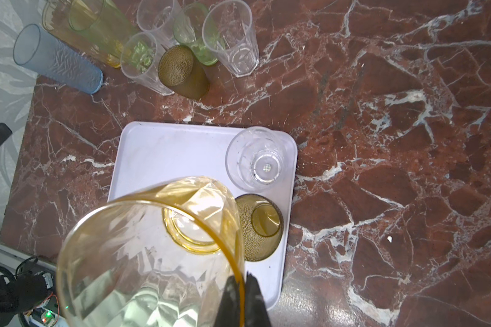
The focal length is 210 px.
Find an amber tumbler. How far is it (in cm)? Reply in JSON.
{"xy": [182, 76], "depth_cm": 36.0}
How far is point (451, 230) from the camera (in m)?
0.28
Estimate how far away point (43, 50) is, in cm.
41.4
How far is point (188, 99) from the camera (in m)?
0.45
